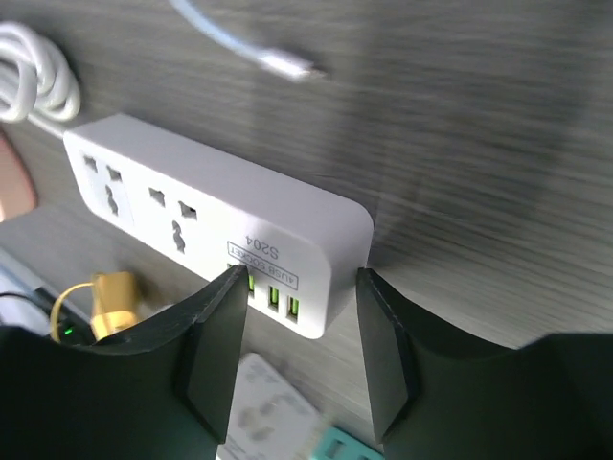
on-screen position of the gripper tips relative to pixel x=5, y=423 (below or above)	above
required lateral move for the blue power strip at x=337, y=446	right
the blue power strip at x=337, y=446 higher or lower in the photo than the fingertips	lower
